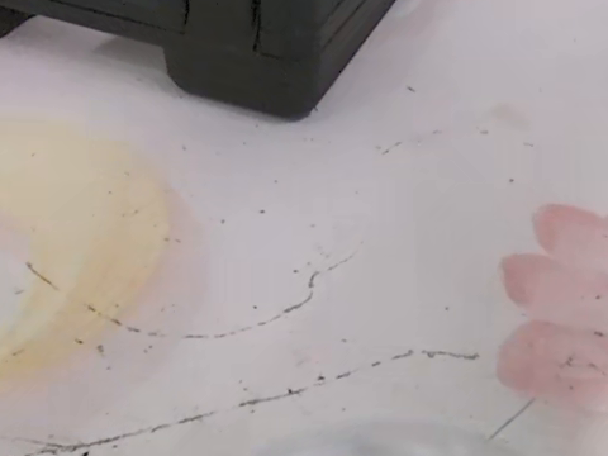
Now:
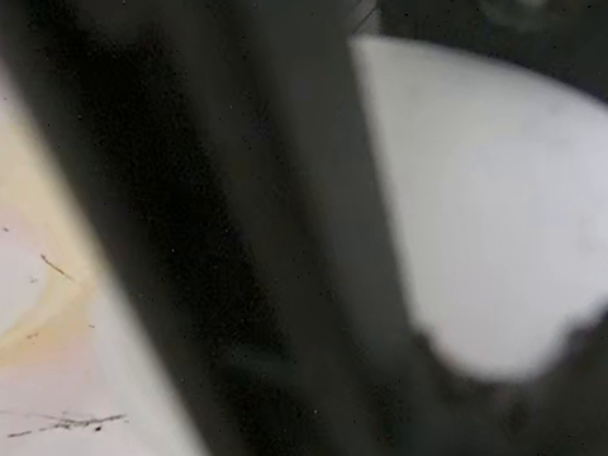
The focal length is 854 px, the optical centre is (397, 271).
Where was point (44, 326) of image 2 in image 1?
[31, 341]
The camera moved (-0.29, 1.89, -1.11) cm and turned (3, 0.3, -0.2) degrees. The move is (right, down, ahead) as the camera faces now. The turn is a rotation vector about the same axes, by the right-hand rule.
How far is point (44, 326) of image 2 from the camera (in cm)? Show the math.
Same point in image 1: (31, 341)
Lens distortion: small
Corrected for the turn = (31, 341) rotated by (-3, -0.3, 0.2) degrees = (23, 385)
Shift in y = 385 − 326 = 59 px
Pixels from centre = 385 − 271 = 114 px
Depth = (focal length × move down − pixels from centre × move ahead) / shift = (854 × 1.89 − 114 × (-1.11)) / 59 = (1614.06 − (-126.54)) / 59 = 1740.6 / 59 = 29.5 cm
